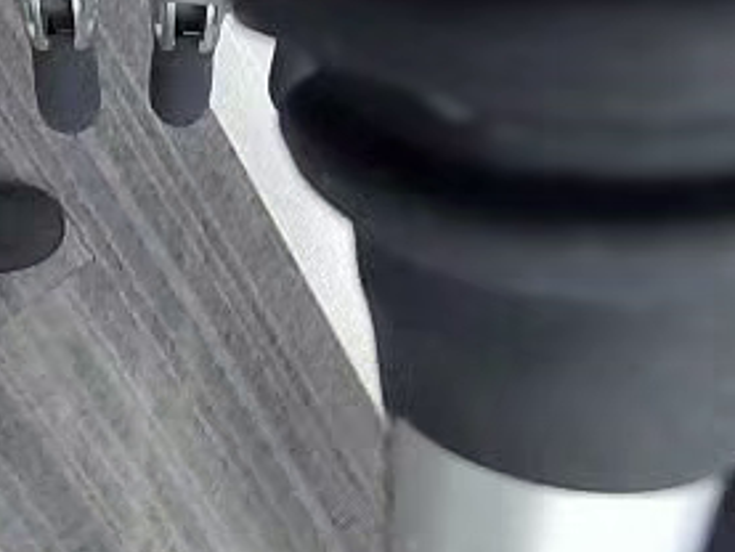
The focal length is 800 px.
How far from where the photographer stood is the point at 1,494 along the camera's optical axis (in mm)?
539

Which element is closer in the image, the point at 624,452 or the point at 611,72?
the point at 611,72

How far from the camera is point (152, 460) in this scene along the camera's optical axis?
585 millimetres

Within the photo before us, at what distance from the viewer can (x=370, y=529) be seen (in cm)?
71.0

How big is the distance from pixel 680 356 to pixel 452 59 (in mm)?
28

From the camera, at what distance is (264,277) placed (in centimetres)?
60.5

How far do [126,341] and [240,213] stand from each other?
0.405 ft

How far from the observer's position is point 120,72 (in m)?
0.55

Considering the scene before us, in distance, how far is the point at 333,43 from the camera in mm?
58

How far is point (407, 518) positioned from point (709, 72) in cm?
4.9

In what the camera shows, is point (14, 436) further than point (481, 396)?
Yes

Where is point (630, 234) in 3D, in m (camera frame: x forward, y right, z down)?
(0.059, 0.017, -0.003)

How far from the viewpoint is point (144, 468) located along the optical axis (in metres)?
0.58

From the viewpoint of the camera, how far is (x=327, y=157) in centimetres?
6.6

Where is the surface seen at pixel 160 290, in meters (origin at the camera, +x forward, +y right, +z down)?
(0.559, -0.147, 0.011)

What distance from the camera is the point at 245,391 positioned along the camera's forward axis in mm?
611

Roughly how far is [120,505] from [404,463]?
555 millimetres

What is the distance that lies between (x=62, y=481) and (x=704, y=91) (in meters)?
0.58

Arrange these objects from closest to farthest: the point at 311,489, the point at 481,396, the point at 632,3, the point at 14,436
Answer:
the point at 632,3 → the point at 481,396 → the point at 14,436 → the point at 311,489

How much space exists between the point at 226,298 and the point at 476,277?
539mm

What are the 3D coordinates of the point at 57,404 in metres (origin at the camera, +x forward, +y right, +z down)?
(0.535, -0.211, 0.088)

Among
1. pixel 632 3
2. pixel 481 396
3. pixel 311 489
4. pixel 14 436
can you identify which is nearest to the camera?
pixel 632 3

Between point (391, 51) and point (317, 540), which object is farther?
point (317, 540)
